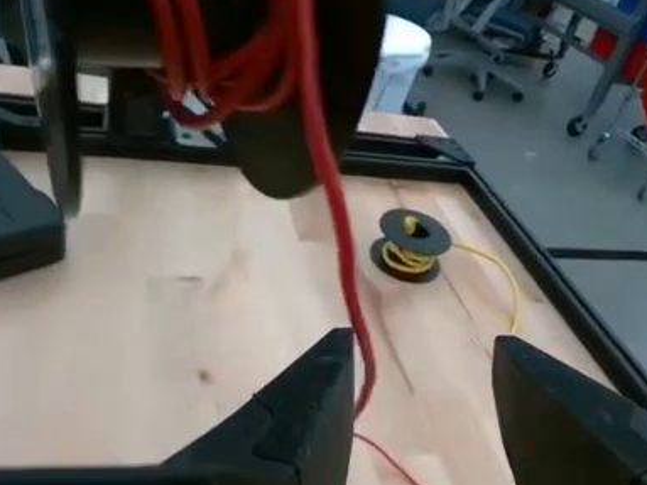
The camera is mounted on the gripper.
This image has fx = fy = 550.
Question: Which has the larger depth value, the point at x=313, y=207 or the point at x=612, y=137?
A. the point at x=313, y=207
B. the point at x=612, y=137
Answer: B.

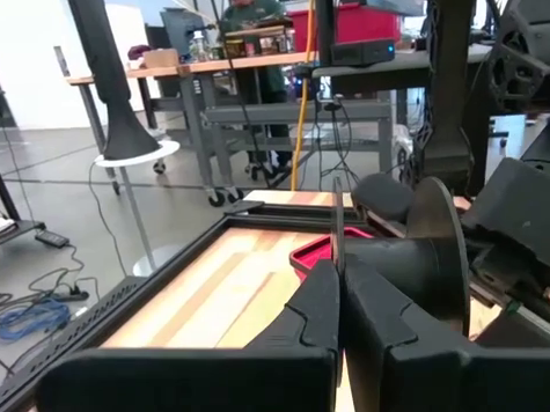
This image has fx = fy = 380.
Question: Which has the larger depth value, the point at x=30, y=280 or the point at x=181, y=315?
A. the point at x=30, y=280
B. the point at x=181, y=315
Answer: A.

